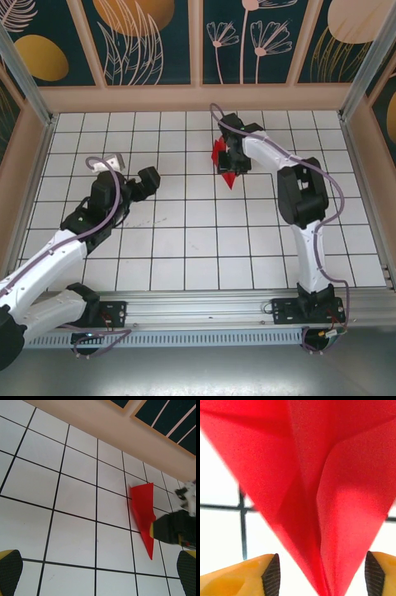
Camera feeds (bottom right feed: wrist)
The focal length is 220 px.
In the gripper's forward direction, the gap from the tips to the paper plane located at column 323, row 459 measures 0.023 meters.
